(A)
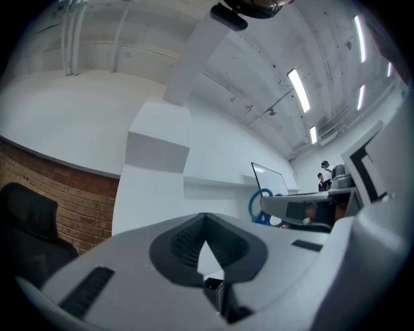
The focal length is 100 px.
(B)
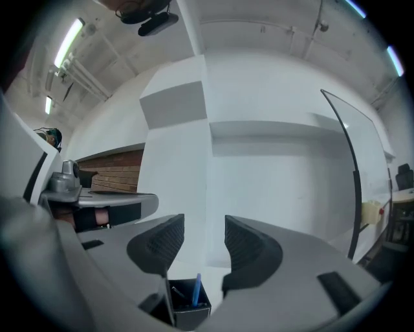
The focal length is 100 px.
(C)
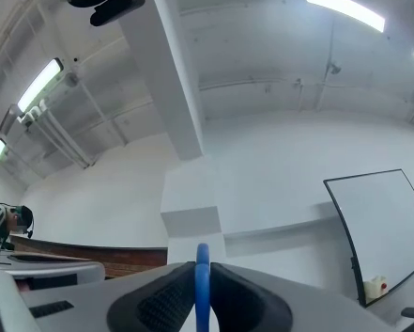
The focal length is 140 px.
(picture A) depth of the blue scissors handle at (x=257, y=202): 1.30 metres
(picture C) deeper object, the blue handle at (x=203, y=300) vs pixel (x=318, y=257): pixel (x=318, y=257)
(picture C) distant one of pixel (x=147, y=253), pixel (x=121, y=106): pixel (x=121, y=106)
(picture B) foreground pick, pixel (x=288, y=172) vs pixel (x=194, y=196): pixel (x=194, y=196)
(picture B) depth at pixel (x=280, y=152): 0.56 metres
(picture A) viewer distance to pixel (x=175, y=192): 0.61 metres
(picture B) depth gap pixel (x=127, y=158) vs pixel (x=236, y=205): 0.27 metres
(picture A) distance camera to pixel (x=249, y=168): 1.36 metres
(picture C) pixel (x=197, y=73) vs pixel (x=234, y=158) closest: pixel (x=234, y=158)
